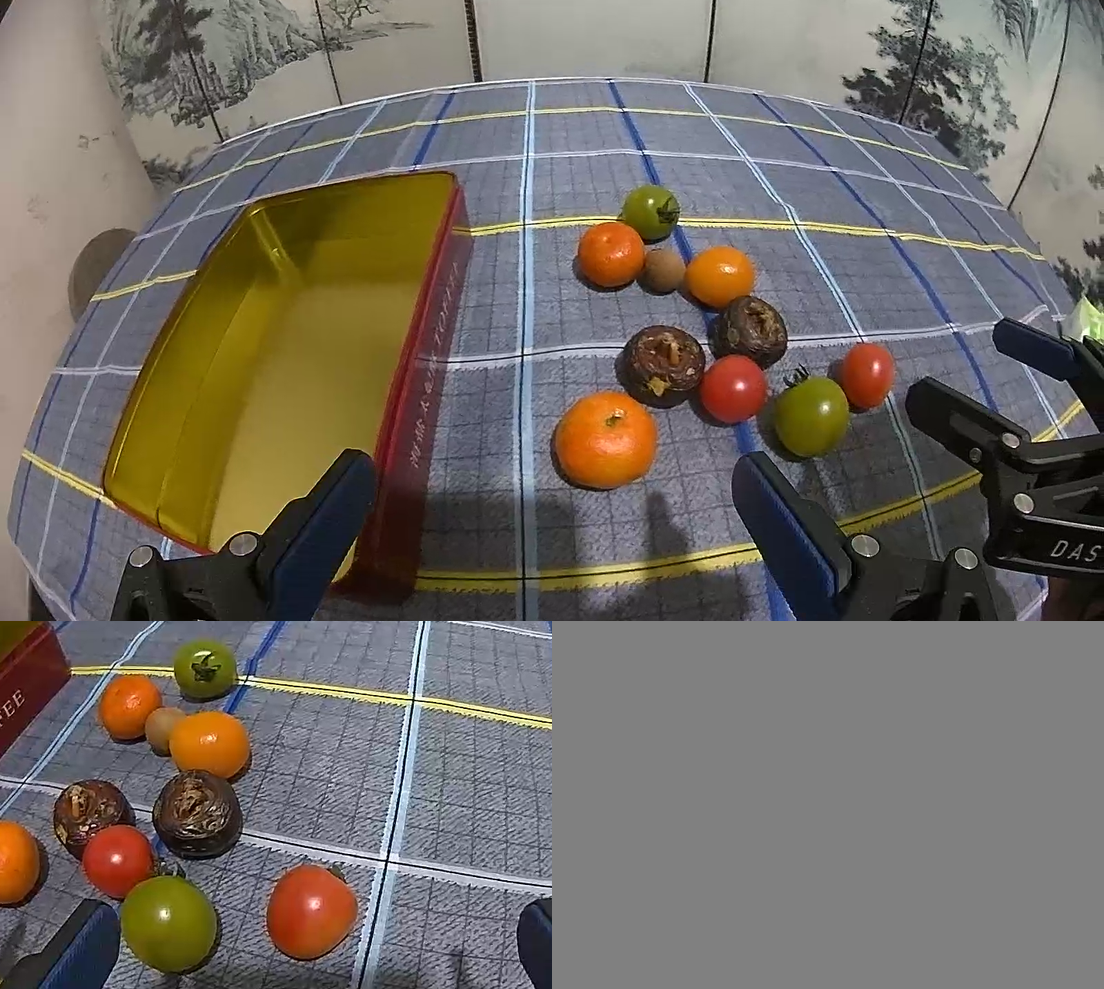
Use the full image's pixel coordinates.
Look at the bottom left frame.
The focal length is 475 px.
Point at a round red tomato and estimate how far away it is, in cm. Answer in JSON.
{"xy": [311, 910], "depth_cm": 15.7}
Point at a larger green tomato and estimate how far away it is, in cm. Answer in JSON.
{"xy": [168, 922], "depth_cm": 15.0}
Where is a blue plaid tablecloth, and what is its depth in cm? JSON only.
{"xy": [515, 781], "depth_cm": 22.6}
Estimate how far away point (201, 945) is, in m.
0.156
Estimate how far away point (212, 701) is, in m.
0.278
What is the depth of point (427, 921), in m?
0.178
